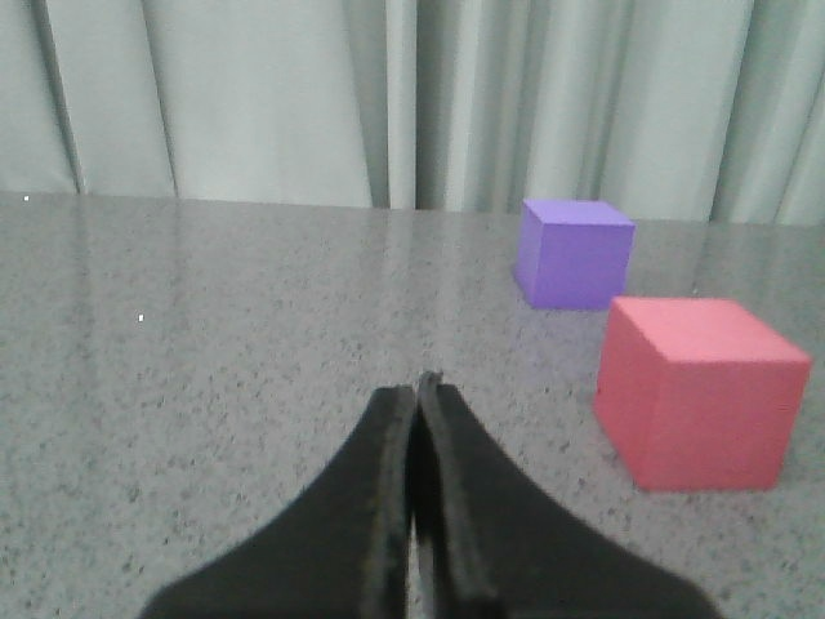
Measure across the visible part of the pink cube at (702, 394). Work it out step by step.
Actual size ~ 8.4 cm
Edges: (700, 489), (705, 300)
Size in the image = sqrt((705 - 700)**2 + (489 - 300)**2) = 189 px
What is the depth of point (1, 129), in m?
0.600
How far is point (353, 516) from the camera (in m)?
0.073
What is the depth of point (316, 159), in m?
0.632
